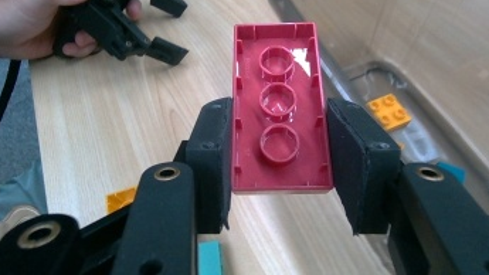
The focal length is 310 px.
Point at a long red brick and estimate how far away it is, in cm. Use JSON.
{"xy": [279, 105], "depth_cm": 10.9}
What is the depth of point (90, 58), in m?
0.355
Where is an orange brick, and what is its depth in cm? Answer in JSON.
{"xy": [389, 109], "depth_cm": 28.0}
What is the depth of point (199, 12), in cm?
39.3
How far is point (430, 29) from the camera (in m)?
0.277
